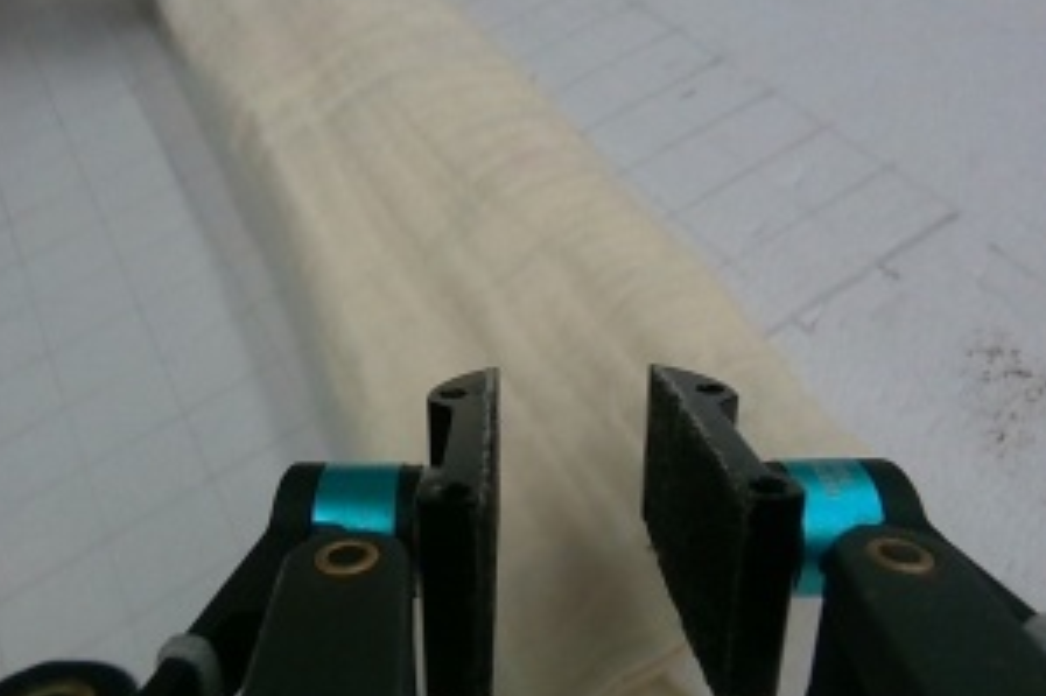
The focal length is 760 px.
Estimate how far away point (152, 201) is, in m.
0.21
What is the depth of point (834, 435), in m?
0.13
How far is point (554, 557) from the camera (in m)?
0.11
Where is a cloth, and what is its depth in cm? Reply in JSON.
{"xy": [456, 236], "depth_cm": 16.8}
